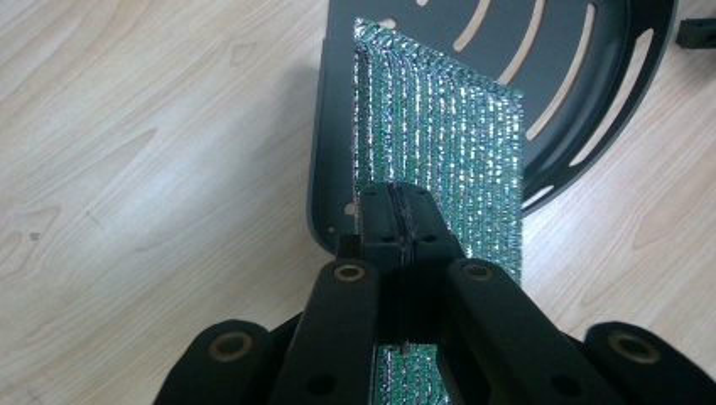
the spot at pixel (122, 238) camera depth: 22.1 centimeters
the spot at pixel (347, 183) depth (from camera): 23.8 centimeters
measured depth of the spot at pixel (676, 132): 27.1 centimeters
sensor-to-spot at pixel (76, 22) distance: 22.6 centimeters
